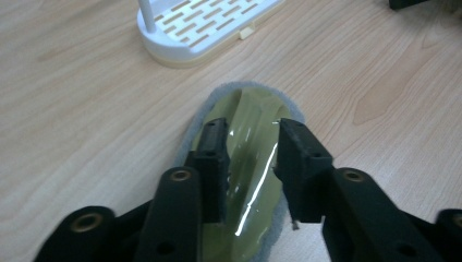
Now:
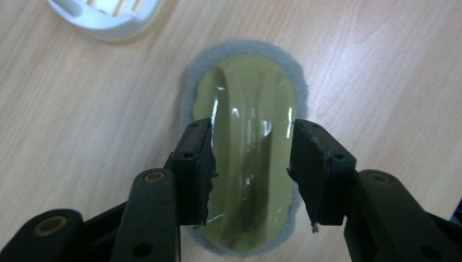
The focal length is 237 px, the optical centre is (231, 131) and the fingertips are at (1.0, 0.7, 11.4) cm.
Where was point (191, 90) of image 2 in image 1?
[209, 105]
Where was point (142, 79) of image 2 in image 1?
[171, 94]
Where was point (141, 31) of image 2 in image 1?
[187, 61]
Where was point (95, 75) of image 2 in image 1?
[137, 80]
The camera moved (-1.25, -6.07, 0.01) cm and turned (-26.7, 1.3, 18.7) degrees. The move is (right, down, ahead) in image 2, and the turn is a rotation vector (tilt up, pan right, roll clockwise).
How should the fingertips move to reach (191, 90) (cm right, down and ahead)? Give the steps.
In image 1: (209, 105)
Lens distortion: small
With the camera's turn undone = (209, 105) rotated by (26.7, -1.3, -18.7) degrees = (171, -9)
Disparity in y = -9 - 90 = -99 px
Pixels from centre = -9 - 131 = -140 px
Depth = (focal length * move down - pixels from centre * move ahead) / disparity = (237 * (-6.07) - (-140) * 0.01) / (-99) = (-1438.59 - (-1.4)) / (-99) = -1437.19 / (-99) = 14.5 cm
Right of the camera = (x - centre x) * depth / focal length = (191 - 231) * 14.5 / 237 = -2.4 cm
Down from the camera = (y - centre y) * depth / focal length = (90 - 131) * 14.5 / 237 = -2.5 cm
Offset = (right, down, depth) - fingertips = (-2.4, -2.5, 14.5) - (1.0, 0.7, 11.4) = (-3.4, -3.2, 3.1) cm
Between the fingers? no
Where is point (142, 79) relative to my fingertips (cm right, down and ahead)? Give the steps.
In image 1: (171, 94)
Lens distortion: small
With the camera's turn undone = (171, 94) rotated by (26.7, -1.3, -18.7) degrees = (123, -7)
Disparity in y = -7 - 79 = -86 px
Pixels from centre = -7 - 131 = -138 px
Depth = (focal length * move down - pixels from centre * move ahead) / disparity = (237 * (-6.07) - (-138) * 0.01) / (-86) = (-1438.59 - (-1.38)) / (-86) = -1437.21 / (-86) = 16.7 cm
Right of the camera = (x - centre x) * depth / focal length = (142 - 231) * 16.7 / 237 = -6.3 cm
Down from the camera = (y - centre y) * depth / focal length = (79 - 131) * 16.7 / 237 = -3.7 cm
Offset = (right, down, depth) - fingertips = (-6.3, -3.7, 16.7) - (1.0, 0.7, 11.4) = (-7.3, -4.4, 5.3) cm
Between the fingers? no
